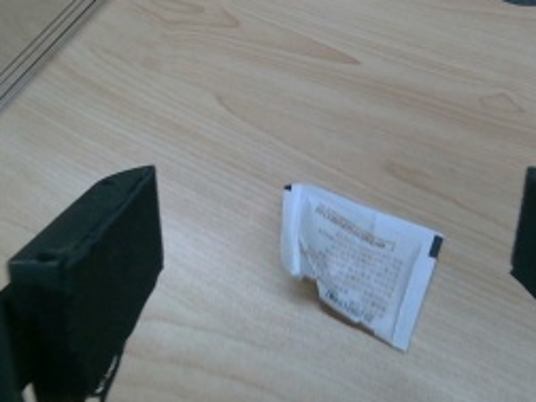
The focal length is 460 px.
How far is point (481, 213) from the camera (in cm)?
19.6
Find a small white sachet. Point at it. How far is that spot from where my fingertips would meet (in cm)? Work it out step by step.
Where the fingertips would meet: at (333, 188), depth ≈ 11.2 cm
Small white sachet: at (358, 262), depth ≈ 17.2 cm
Ahead = object depth − fingertip depth = 17.2 − 11.2 = 6.0 cm
Right of the fingertips ≈ 1.4 cm
Down from the fingertips ≈ 3.1 cm
Straight-line distance = √(ahead² + right² + down²) = √(6.0² + 1.4² + 3.1²) = 6.9 cm
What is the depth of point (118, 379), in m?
0.17
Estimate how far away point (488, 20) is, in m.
0.26
